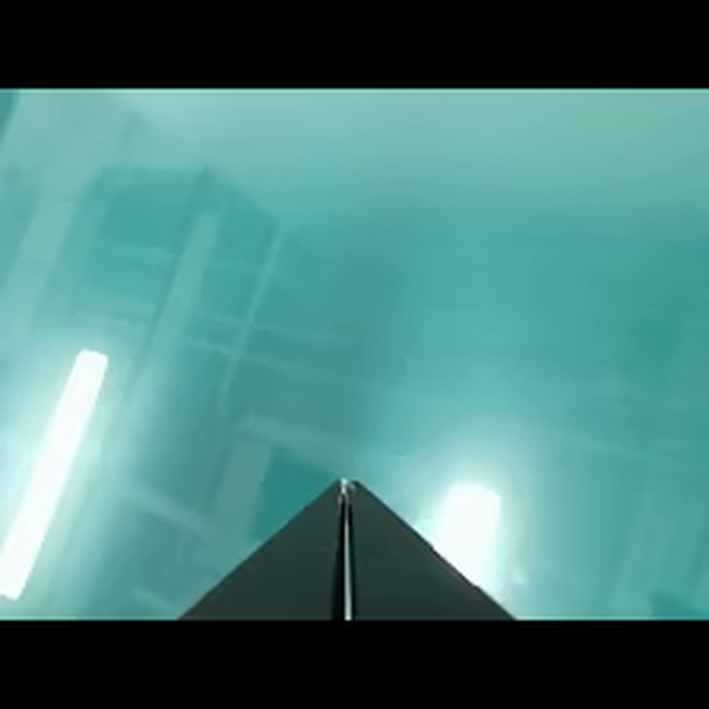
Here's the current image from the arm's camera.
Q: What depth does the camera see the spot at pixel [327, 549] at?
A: 0.130 metres
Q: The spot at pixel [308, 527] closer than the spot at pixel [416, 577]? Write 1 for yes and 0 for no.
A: 0
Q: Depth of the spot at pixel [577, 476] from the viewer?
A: 0.413 metres
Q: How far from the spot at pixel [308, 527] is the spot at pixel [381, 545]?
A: 0.016 metres
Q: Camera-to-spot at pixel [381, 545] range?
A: 0.129 metres
